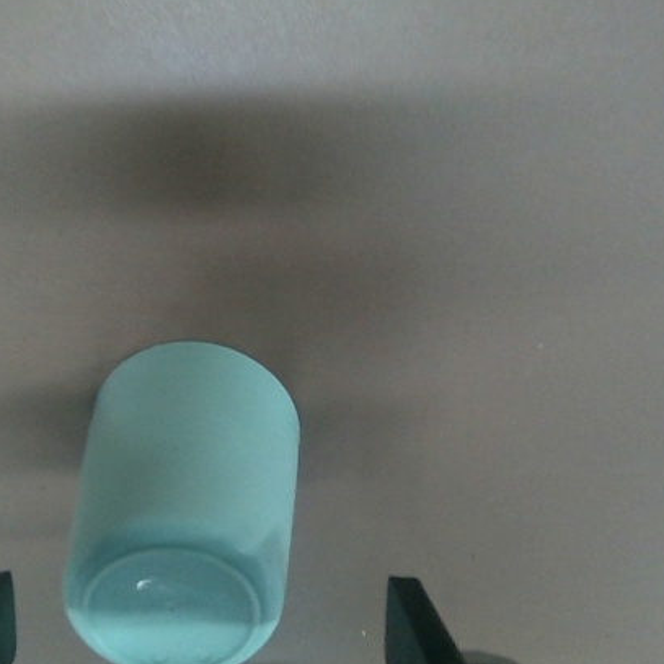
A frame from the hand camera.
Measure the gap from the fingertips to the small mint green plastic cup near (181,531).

That's about 27 mm.

